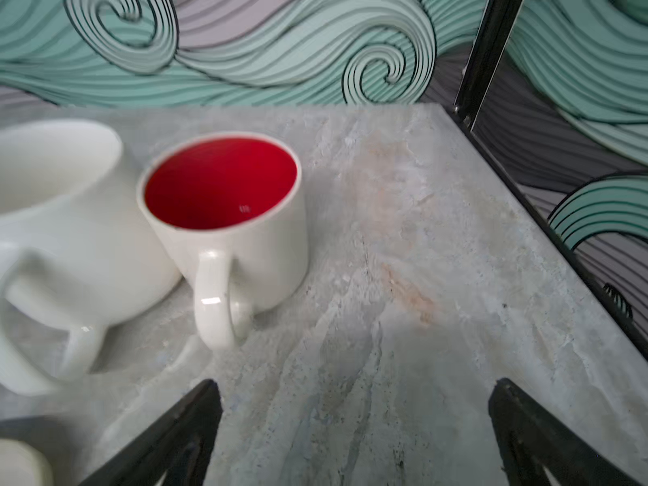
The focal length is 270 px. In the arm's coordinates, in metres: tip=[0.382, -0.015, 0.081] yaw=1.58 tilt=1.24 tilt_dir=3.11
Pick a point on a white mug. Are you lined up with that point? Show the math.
White mug: pixel (37, 211)
Going straight down, the gripper lands at: (337, 442)
Error right in the image ≈ -0.142 m
Error up in the image ≈ 0.062 m
Image right, in the arm's axes = (cos(yaw), sin(yaw)) = (cos(1.58), sin(1.58)) = (-0.009, 1.000)
Image up, in the arm's axes = (-sin(yaw), cos(yaw)) = (-1.000, -0.009)
Move = error right × image right + error up × image up = -0.142 × (-0.009, 1.000) + 0.062 × (-1.000, -0.009) = (-0.061, -0.143) m
Target = tip + move = (0.382, -0.015) + (-0.061, -0.143) = (0.321, -0.158) m
Length of the move = √((-0.061)² + (-0.143)²) = 0.155 m
Lined up (within 0.02 m)? 0.155 ≥ 0.02, so no
